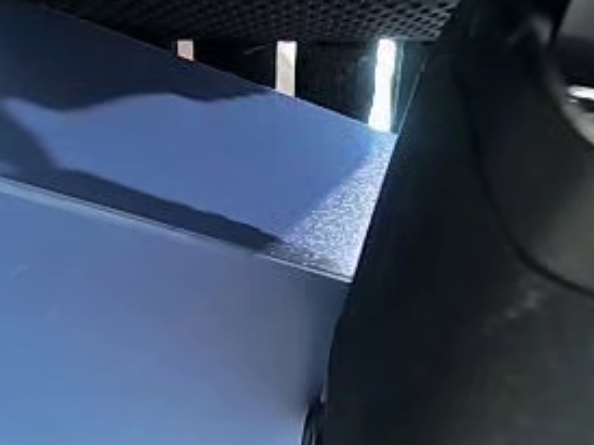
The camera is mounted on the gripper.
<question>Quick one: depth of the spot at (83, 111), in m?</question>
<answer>0.088 m</answer>
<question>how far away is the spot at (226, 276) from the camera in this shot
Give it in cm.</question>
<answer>8.7 cm</answer>
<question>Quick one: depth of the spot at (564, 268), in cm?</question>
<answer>6.5 cm</answer>
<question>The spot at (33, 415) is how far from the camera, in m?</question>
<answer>0.108 m</answer>
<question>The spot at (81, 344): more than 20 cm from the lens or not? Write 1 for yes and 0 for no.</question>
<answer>0</answer>
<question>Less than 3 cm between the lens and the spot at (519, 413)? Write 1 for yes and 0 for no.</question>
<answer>0</answer>
